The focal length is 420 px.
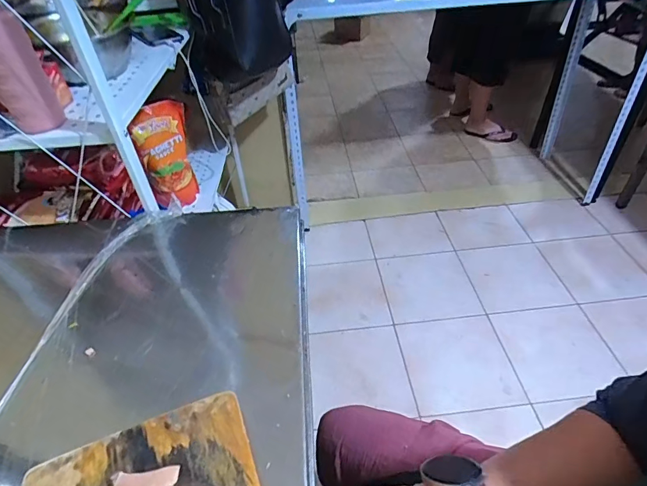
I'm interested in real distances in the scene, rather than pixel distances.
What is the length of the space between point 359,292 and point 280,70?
730 millimetres

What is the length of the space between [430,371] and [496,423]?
217mm

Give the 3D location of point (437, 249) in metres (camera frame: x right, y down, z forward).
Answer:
(0.420, 0.025, 1.543)

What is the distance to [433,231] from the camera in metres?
1.609

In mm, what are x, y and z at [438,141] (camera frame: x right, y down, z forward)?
(574, -507, 2088)

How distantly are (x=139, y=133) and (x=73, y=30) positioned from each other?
1.448 ft

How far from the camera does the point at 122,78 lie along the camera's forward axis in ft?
2.429

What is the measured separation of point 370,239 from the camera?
164.8cm

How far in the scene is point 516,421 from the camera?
42.20 inches

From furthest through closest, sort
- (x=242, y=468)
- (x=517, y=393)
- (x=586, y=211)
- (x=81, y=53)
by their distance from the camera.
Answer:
(x=586, y=211) > (x=517, y=393) > (x=81, y=53) > (x=242, y=468)

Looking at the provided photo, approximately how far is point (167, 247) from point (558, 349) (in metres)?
1.111

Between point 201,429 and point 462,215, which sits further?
point 462,215

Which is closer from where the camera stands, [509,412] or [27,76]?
[27,76]

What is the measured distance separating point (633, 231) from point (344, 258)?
1.078 m

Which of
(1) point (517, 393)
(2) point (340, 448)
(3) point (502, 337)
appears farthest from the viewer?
(3) point (502, 337)

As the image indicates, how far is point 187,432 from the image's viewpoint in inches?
14.79

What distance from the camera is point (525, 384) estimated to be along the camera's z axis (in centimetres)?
115.4

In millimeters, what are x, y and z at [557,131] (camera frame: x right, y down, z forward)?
(980, -464, 1749)

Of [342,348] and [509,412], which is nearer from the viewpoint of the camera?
[509,412]

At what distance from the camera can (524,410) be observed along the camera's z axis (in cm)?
109.7

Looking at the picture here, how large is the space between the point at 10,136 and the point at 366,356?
100.1 centimetres

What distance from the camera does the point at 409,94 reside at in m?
2.359

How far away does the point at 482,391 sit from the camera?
116.7cm
